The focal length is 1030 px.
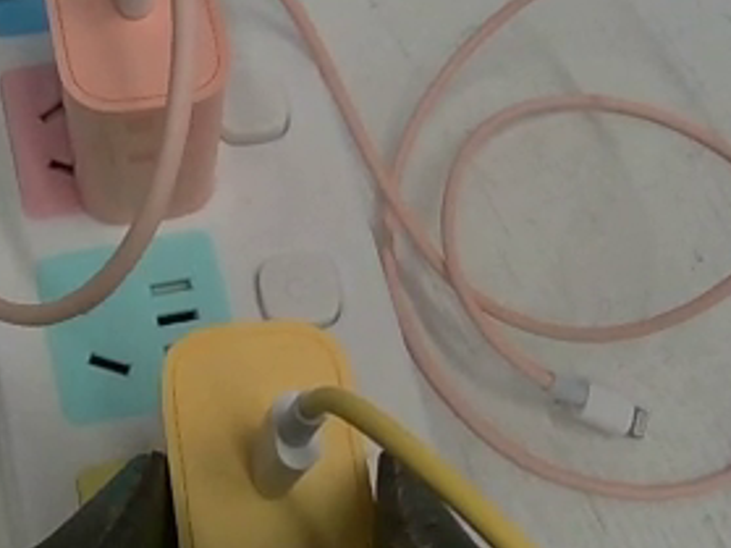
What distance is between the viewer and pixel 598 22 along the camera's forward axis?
0.248 metres

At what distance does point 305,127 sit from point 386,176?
2.1 cm

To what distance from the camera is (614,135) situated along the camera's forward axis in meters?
0.238

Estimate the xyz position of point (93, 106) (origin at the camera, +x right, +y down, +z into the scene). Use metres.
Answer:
(-0.042, -0.026, 0.160)

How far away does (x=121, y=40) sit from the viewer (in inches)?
6.39

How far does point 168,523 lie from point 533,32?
0.153m

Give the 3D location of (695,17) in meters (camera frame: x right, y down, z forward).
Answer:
(0.078, -0.061, 0.254)

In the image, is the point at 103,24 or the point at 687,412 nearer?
the point at 103,24

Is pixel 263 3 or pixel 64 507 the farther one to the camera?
pixel 263 3

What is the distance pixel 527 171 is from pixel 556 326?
0.119ft

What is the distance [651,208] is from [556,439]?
5.9 centimetres

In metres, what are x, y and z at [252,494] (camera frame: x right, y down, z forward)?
(-0.015, 0.029, 0.135)

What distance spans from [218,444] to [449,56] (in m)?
0.130

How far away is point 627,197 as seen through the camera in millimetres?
232

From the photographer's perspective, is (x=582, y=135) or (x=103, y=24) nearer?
(x=103, y=24)

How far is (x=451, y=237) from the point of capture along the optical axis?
0.721ft

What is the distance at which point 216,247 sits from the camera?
7.55 inches

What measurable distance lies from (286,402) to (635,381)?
0.110 meters

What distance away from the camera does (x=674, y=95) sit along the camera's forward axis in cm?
24.5

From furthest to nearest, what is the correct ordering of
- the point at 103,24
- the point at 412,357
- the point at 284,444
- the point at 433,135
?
the point at 433,135
the point at 412,357
the point at 103,24
the point at 284,444

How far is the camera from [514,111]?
0.235 m

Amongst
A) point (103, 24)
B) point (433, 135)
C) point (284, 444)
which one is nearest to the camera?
point (284, 444)

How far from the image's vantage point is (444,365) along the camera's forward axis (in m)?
0.210
